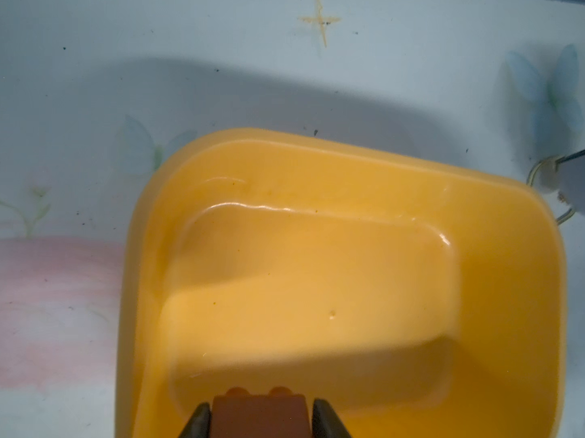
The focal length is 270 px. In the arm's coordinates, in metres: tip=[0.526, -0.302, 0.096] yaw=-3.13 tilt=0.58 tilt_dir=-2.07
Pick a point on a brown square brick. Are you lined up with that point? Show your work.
Brown square brick: at (261, 436)
Where the gripper would land: (263, 404)
Offset right in the image ≈ -0.006 m
Offset up in the image ≈ -0.001 m
Image right, in the arm's axes = (cos(yaw), sin(yaw)) = (cos(-3.13), sin(-3.13)) = (-1.000, -0.012)
Image up, in the arm's axes = (-sin(yaw), cos(yaw)) = (0.012, -1.000)
Move = offset right * image right + offset up * image up = -0.006 * (-1.000, -0.012) + (-0.001) * (0.012, -1.000) = (0.006, 0.001) m
New position = tip + move = (0.526, -0.302) + (0.006, 0.001) = (0.532, -0.301) m
Length of the move = sqrt(0.006^2 + 0.001^2) = 0.006 m
Lined up (within 0.02 m)? 0.006 < 0.02, so yes
